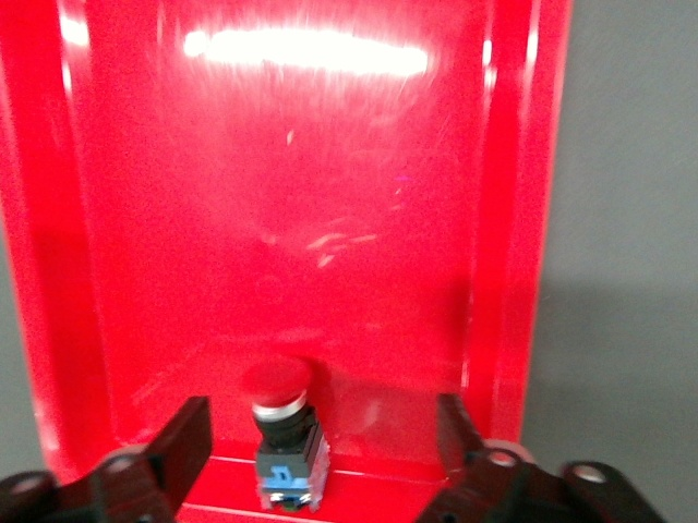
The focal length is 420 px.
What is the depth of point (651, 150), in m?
0.192
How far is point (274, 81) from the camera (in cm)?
20.7
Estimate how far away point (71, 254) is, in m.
0.237
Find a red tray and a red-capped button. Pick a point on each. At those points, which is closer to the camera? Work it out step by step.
Red tray: at (241, 182), depth: about 22.1 cm
Red-capped button: at (277, 380), depth: about 24.4 cm
Comparison: 22.1 < 24.4
Closer: red tray
